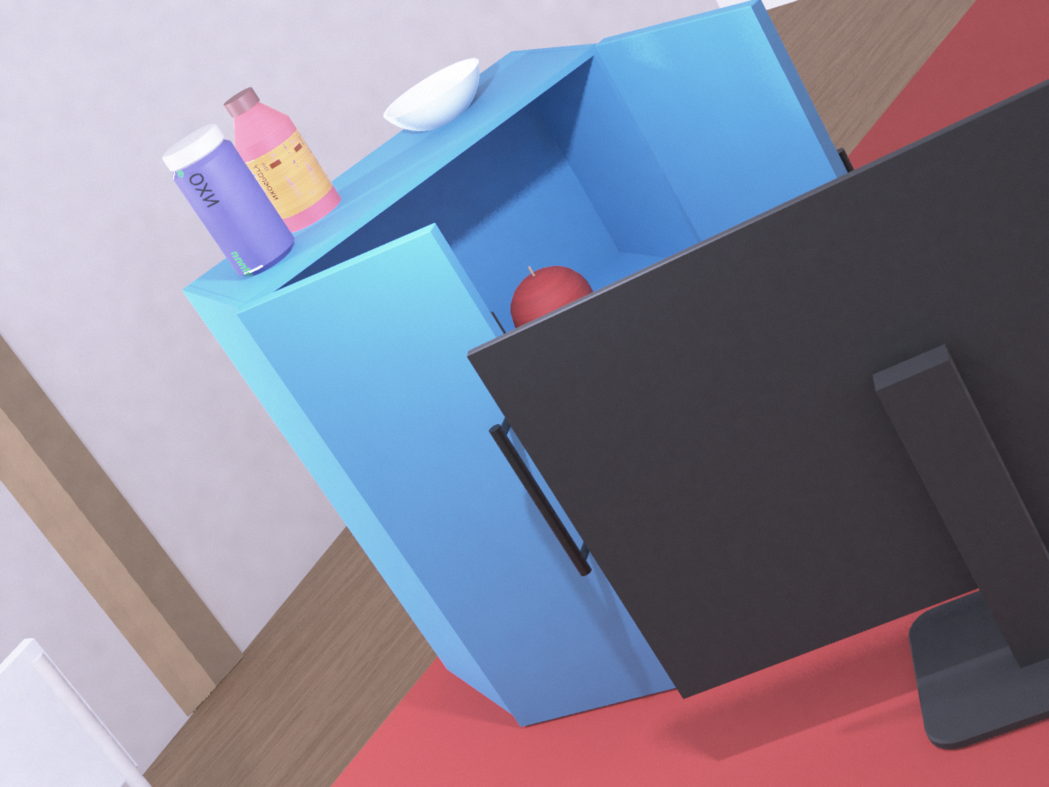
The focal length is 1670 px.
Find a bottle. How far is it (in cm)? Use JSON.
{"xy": [281, 161], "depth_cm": 149.7}
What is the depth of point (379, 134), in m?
4.972
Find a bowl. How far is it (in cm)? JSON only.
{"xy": [442, 104], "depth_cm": 154.2}
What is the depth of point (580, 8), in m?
5.795
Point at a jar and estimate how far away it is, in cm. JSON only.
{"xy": [229, 201], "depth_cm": 143.7}
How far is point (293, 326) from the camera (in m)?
1.395
